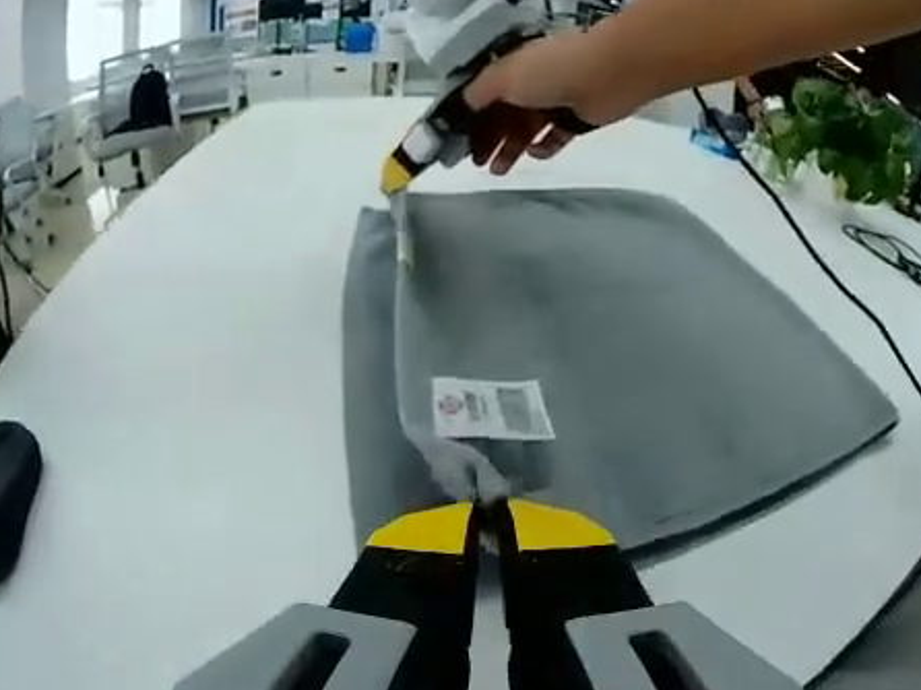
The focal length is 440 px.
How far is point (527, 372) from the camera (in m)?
0.23
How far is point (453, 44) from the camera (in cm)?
24.1
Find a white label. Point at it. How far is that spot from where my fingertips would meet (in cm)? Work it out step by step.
Where the fingertips would meet: at (501, 474), depth ≈ 12.4 cm
White label: at (473, 410), depth ≈ 20.0 cm
Ahead = object depth - fingertip depth = 20.0 - 12.4 = 7.6 cm
Right of the fingertips ≈ -1.4 cm
Down from the fingertips ≈ -0.2 cm
Total distance = sqrt(ahead^2 + right^2 + down^2) = sqrt(7.6^2 + (-1.4)^2 + (-0.2)^2) = 7.7 cm
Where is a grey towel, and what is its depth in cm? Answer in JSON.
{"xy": [699, 399], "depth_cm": 23.4}
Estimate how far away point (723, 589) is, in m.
0.14
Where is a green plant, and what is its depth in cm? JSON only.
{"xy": [855, 133], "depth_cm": 62.6}
